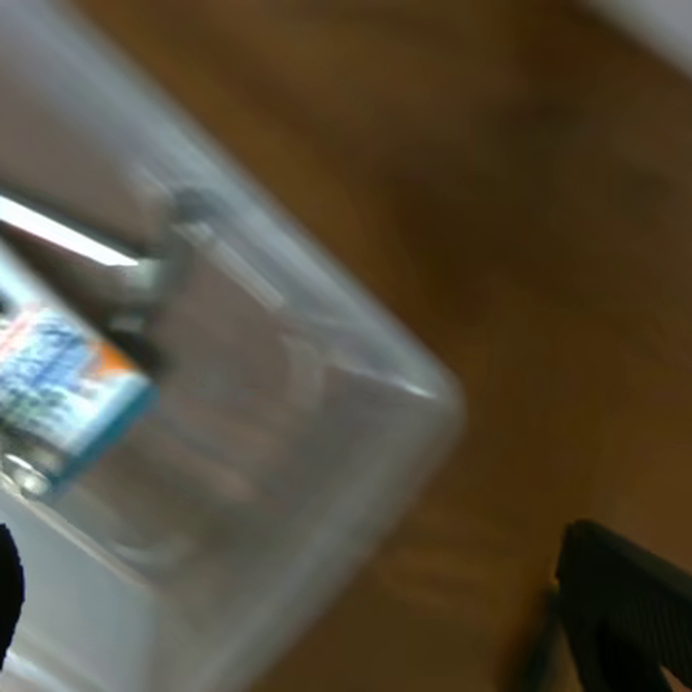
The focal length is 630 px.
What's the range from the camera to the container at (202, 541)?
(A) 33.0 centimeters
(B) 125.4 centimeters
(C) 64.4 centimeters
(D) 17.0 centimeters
A
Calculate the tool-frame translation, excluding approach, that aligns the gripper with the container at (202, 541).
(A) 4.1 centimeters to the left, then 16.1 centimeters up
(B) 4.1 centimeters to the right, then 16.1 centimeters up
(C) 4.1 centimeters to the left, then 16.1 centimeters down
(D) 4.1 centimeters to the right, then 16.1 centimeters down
C
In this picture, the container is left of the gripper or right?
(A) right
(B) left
B
